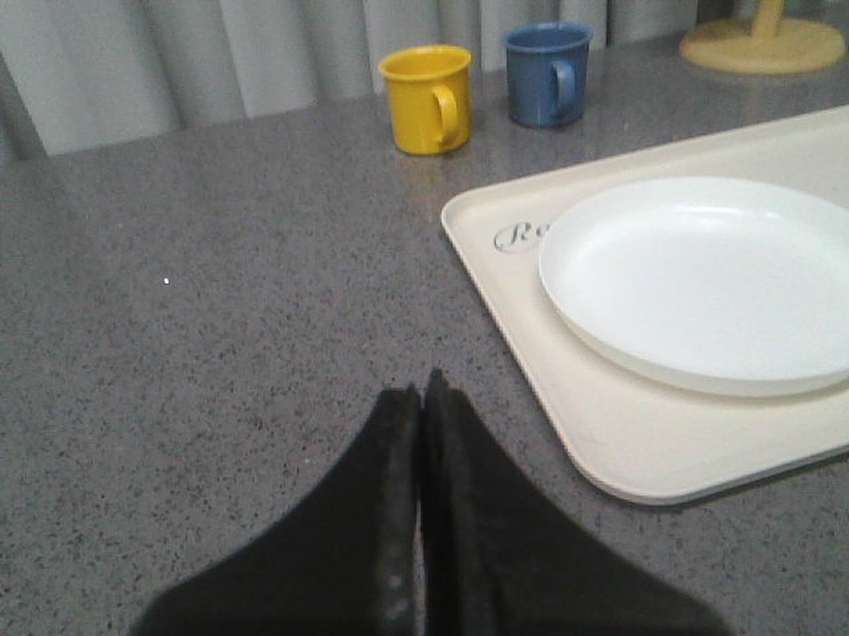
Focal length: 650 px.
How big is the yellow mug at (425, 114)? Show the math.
Real size ≈ 9.7 cm
Edge pixels: (425, 47), (425, 154)
Size in pixels = 154 − 47 = 107 px
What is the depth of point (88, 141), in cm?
66.6
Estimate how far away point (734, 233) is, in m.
0.41
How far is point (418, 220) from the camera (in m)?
0.48
